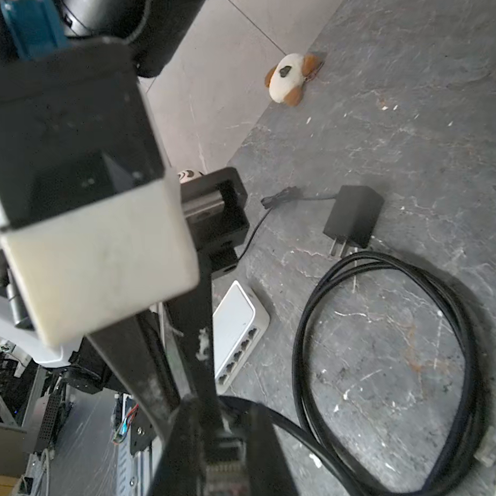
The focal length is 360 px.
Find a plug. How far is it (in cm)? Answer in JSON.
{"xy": [350, 224], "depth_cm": 32.2}
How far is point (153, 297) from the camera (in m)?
0.065
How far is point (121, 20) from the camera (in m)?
0.136
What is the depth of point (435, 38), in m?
0.373
